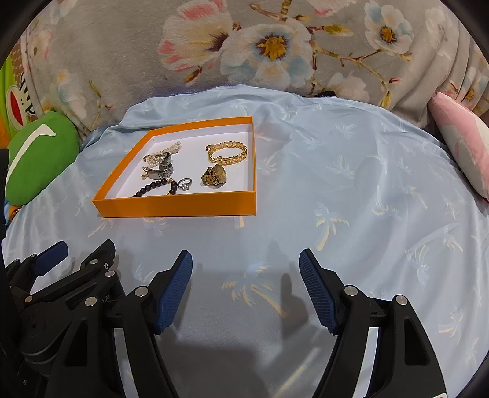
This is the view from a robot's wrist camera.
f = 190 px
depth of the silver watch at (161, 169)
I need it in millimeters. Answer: Around 255 mm.
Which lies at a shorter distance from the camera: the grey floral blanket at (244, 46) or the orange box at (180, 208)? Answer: The orange box.
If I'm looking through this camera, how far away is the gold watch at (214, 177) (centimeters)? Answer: Around 21.9 cm.
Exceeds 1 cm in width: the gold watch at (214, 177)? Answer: Yes.
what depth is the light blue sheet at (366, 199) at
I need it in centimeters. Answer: Around 19.2 cm.
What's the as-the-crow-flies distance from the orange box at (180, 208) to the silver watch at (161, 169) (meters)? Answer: Around 0.105 m.
